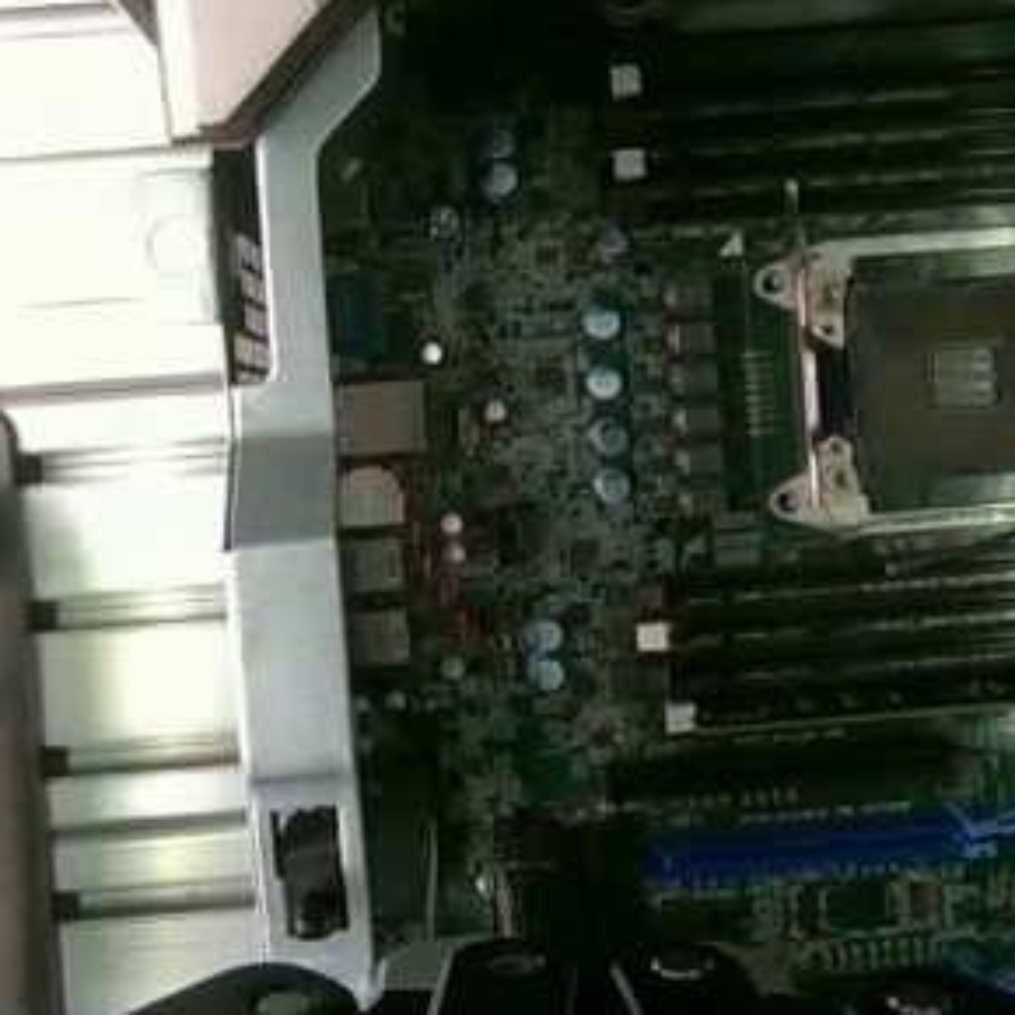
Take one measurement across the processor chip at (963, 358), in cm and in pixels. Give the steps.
True size ≈ 4.9 cm
Edge pixels: (956, 283), (974, 474)
Apparent size = √((974 − 956)² + (474 − 283)²) = 192 px
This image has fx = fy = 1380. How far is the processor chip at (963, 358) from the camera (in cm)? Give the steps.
Depth = focal length × true size / apparent size = 1380 × 4.9 / 192 = 35.2 cm
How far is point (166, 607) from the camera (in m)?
0.368
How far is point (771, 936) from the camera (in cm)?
35.4
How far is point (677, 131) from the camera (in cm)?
34.1
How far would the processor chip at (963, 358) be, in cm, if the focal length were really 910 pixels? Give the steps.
Depth = focal length × true size / apparent size = 910 × 4.9 / 192 = 23.2 cm
